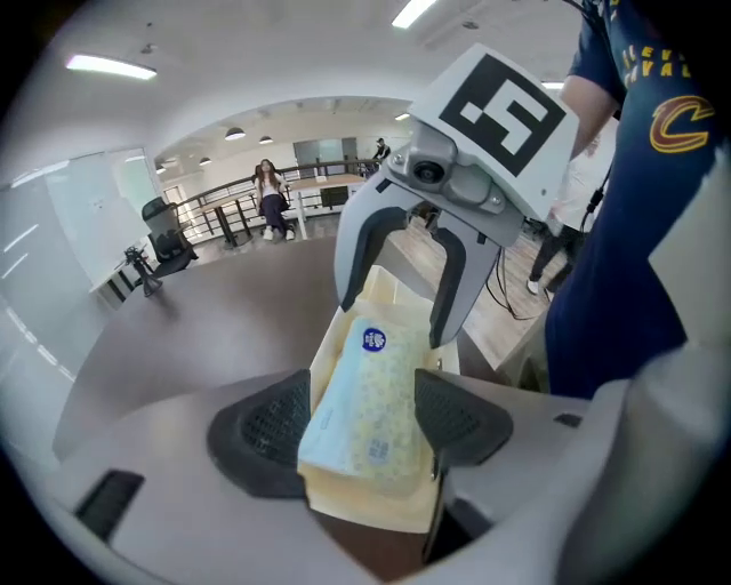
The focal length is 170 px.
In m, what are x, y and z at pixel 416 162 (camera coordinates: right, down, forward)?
(0.037, -0.090, 0.104)

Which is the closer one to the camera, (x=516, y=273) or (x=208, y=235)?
(x=516, y=273)

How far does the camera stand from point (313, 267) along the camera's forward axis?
456 millimetres

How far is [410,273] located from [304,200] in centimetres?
348.1

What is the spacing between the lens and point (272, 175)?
2.223 meters

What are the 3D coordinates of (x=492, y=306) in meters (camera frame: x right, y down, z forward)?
(1.135, 0.159, 1.311)

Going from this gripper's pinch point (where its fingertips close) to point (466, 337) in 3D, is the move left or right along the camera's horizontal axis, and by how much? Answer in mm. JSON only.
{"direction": "right", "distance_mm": 168}

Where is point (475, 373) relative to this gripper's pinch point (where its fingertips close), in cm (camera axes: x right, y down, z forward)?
(15.5, 7.1, 10.2)

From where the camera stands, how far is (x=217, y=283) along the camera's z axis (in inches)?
16.98

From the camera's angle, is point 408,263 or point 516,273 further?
point 516,273

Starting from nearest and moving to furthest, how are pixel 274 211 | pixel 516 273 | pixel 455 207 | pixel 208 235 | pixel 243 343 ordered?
pixel 455 207
pixel 243 343
pixel 516 273
pixel 274 211
pixel 208 235

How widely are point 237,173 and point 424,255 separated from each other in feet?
16.720

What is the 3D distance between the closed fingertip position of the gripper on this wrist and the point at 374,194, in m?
0.130

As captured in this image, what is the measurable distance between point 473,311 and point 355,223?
1.496 meters

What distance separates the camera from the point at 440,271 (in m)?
1.717

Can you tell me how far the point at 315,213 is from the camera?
10.736 feet

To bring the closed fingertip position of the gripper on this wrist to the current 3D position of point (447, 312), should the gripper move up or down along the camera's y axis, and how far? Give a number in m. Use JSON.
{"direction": "up", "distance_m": 0.034}

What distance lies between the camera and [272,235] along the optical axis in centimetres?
254.2

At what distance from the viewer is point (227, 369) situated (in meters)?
0.237

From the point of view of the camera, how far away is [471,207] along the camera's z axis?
11.2 cm

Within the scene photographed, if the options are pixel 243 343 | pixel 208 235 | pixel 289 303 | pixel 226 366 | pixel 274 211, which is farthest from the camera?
pixel 208 235

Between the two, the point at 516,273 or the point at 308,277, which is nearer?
the point at 308,277

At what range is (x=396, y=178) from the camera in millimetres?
119

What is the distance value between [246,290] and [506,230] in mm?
518

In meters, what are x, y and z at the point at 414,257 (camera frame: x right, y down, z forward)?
(0.575, -0.364, 1.939)

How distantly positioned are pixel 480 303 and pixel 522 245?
2050 mm

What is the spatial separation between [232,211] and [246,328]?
377.7 centimetres
